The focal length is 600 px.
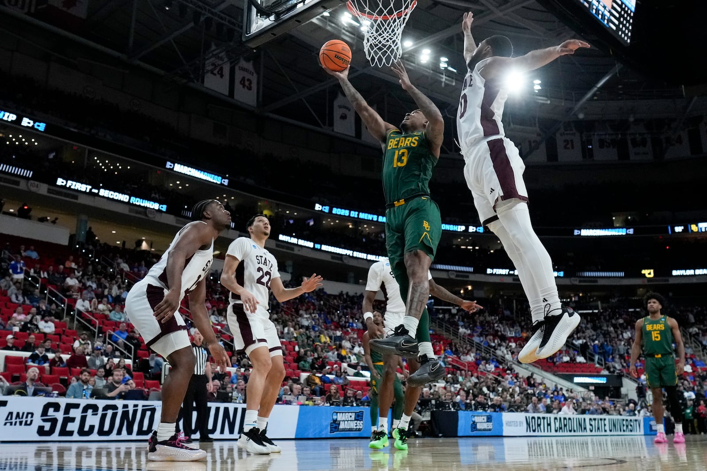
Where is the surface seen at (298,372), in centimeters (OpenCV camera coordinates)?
(-151, 376, 1634)

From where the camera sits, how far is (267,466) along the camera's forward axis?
12.2ft

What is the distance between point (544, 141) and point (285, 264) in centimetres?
1796

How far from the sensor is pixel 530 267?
3914mm

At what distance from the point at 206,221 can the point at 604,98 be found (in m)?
31.7

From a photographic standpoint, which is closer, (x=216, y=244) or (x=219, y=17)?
(x=219, y=17)

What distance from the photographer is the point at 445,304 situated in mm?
34469

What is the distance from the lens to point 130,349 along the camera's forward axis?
584 inches

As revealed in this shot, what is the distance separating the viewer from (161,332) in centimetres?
460

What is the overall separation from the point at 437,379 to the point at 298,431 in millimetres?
5855

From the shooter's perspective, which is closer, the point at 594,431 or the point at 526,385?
the point at 594,431

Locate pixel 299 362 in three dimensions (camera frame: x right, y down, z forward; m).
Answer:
(-1.57, 3.68, 17.25)

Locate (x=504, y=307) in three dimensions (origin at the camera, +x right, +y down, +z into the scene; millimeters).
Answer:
(9327, 4452, 36875)

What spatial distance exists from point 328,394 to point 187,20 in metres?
18.9

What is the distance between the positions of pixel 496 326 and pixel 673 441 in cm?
2397

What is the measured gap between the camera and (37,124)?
75.7ft

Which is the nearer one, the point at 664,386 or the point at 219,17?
the point at 664,386

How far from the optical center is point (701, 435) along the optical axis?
16.1m

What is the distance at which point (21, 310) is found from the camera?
46.5 ft

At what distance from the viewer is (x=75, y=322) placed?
1591 centimetres

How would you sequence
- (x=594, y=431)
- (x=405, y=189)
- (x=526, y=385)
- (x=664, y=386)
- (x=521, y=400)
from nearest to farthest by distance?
(x=405, y=189) → (x=664, y=386) → (x=594, y=431) → (x=521, y=400) → (x=526, y=385)

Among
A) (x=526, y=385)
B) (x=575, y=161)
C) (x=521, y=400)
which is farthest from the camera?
(x=575, y=161)

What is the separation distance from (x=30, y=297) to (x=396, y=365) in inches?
531
